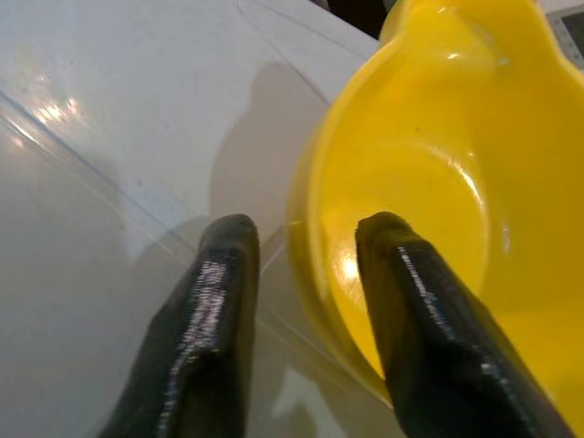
Operator: Locate the bowl and estimate the distance from the camera (inches).
Robot: (x=438, y=182), 6.2 inches
